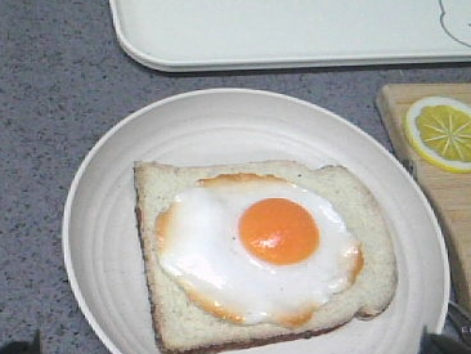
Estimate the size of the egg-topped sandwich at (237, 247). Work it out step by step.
True span ≈ 13.4 cm
Edge pixels: (144, 262), (386, 224)
Span in the image = √((386 - 144)² + (262 - 224)²) = 245 px
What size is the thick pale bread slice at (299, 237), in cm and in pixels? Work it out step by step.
True span ≈ 13.4 cm
Edge pixels: (144, 262), (386, 224)
Span in the image = √((386 - 144)² + (262 - 224)²) = 245 px
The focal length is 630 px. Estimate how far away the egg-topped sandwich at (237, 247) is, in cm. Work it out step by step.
Distance = focal length · true span / span in the image = 630 · 13.4 / 245 = 34.5 cm
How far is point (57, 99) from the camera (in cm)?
37.7
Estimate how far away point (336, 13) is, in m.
0.471
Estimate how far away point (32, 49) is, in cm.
39.6
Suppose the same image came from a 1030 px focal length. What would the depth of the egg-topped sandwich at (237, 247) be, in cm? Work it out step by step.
Distance = focal length · true span / span in the image = 1030 · 13.4 / 245 = 56.3 cm
